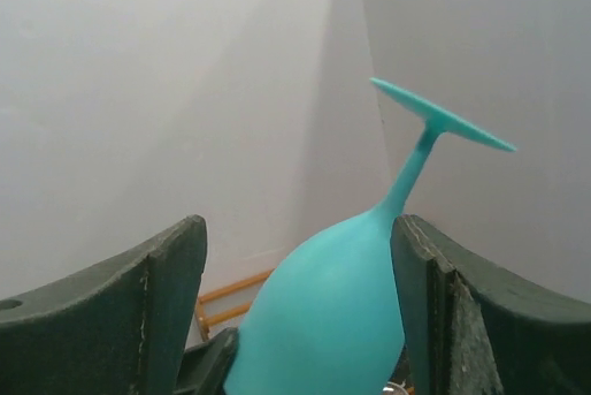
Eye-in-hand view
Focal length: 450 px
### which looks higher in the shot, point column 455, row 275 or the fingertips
In the shot, the fingertips appear higher than point column 455, row 275.

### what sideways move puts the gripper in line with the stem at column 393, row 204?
Something like 42 millimeters to the right.

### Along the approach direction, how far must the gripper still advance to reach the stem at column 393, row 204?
Approximately 43 millimeters.

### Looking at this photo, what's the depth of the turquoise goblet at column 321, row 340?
Around 199 millimeters.

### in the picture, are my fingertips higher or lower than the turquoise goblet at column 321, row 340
In the picture, the fingertips appear higher than the turquoise goblet at column 321, row 340.

